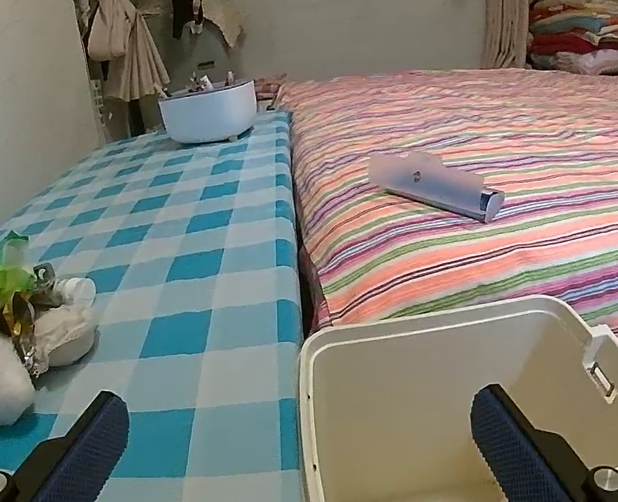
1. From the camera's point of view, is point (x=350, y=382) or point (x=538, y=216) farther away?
point (x=538, y=216)
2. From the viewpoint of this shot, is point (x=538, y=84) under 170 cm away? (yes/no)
yes
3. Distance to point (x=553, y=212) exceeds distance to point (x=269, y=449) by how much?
~20.0 cm
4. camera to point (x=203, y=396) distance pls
~27.4 cm
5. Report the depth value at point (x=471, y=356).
~32.0 cm
